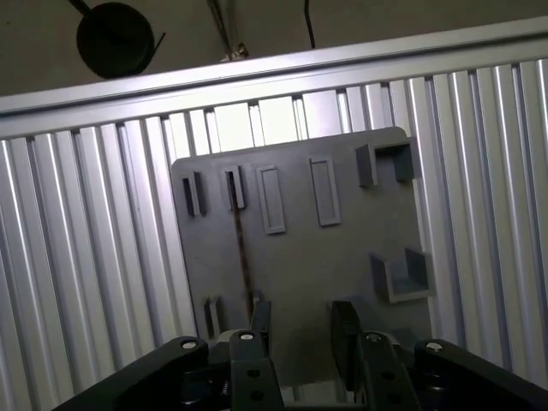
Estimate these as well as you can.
Q: From the camera, how far is point 141,159 (mm)?
A: Depth: 297mm.
Q: the depth at point 123,249 (mm)?
A: Point 123,249 sits about 300mm away.
Q: What's the depth of point 493,206 in this frame (mm)?
A: Maybe 306mm.
Q: Could you estimate how far point 407,319 is from the camera (mm)?
A: About 303mm.
Q: which of point 221,384 and point 441,193 does the camera see from farther away
A: Point 441,193 is further away.
Q: Give the depth of point 443,256 relative to the camera. In mm, please.
A: It's about 306mm away.
